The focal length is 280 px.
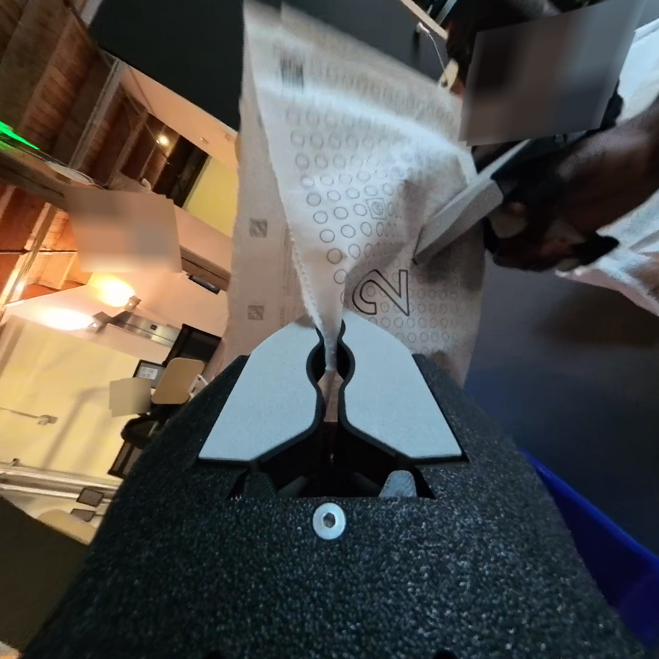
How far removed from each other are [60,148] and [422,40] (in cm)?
544.6

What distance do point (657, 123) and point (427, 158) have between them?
0.136 meters

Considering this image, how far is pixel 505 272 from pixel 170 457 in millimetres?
421

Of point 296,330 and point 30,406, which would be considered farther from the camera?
point 30,406

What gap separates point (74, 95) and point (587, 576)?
19.191 ft

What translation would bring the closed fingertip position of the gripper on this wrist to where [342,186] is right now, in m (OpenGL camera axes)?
(0.005, 0.052, 0.027)

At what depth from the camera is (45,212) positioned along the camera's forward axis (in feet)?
11.680

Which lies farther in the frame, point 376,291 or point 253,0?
point 253,0

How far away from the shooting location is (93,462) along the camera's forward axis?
4419 millimetres

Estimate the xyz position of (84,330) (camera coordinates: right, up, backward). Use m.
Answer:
(-3.690, -0.018, -4.161)

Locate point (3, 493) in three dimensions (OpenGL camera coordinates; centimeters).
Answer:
(-471.8, -237.5, -399.9)

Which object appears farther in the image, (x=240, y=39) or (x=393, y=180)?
(x=240, y=39)

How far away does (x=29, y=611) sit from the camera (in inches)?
25.15

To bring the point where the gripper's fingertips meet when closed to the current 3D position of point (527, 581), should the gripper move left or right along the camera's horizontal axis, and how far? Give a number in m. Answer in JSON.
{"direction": "right", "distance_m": 0.030}

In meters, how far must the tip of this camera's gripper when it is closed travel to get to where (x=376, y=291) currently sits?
0.026

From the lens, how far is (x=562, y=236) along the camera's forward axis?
7.22 inches

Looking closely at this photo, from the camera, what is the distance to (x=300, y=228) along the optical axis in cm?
10.7

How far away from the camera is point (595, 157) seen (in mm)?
159

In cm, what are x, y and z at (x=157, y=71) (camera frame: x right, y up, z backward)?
(-23.6, 35.4, -37.9)

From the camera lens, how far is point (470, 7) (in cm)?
16.3

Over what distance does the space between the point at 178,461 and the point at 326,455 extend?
110 millimetres

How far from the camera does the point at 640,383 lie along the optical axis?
0.220 metres

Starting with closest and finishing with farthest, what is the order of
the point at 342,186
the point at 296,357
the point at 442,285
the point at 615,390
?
the point at 296,357 → the point at 342,186 → the point at 442,285 → the point at 615,390

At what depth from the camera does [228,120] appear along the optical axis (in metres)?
0.394

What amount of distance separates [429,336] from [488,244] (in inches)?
3.13

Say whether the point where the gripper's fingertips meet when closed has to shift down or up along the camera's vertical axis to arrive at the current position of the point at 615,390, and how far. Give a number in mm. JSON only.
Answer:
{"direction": "down", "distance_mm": 59}

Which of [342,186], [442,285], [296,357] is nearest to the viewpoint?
[296,357]
